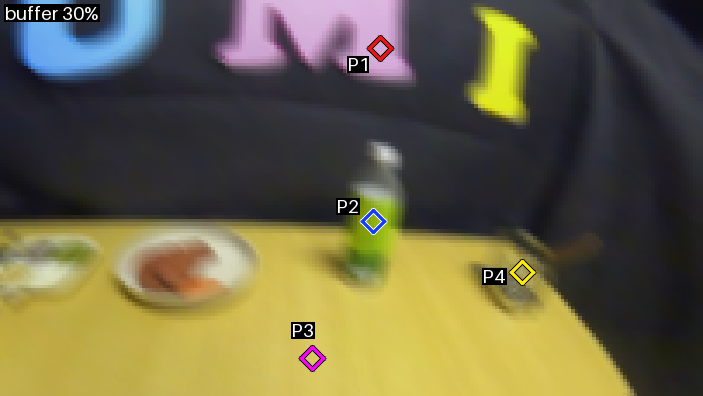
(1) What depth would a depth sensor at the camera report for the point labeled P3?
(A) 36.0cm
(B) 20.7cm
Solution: A
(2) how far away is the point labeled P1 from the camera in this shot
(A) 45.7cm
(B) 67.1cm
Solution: B
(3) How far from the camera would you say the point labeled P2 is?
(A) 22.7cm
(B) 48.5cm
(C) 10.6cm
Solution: B
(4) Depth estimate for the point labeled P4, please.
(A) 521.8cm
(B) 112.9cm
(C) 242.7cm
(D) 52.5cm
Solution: D
